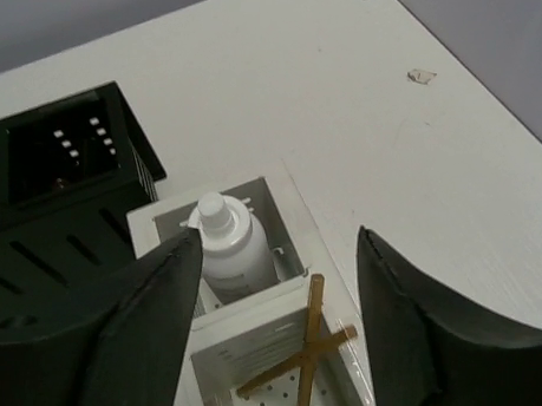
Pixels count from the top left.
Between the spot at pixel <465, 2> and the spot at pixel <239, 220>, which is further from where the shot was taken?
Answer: The spot at pixel <465, 2>.
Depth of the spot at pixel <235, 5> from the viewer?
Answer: 61.3 cm.
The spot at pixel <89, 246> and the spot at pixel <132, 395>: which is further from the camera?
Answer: The spot at pixel <89, 246>.
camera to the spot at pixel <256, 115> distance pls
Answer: 50.6 cm.
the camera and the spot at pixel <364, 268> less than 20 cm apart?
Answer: Yes.
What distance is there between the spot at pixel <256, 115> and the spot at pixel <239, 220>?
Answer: 27.6 cm.
